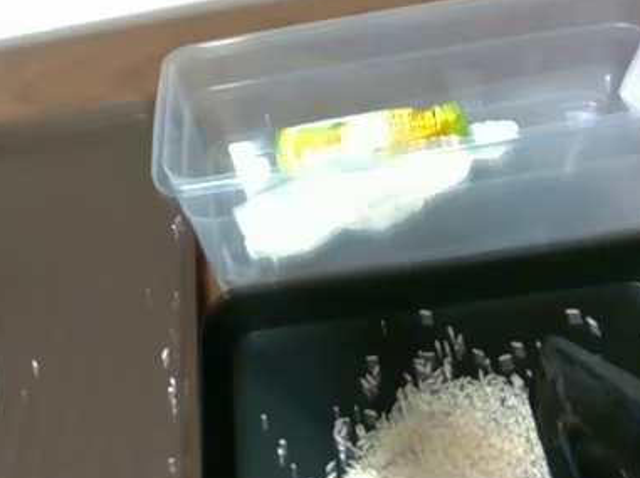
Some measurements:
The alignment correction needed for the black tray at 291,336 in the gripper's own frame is 2.0 centimeters right and 14.5 centimeters down.
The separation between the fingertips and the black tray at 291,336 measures 23.7 centimeters.
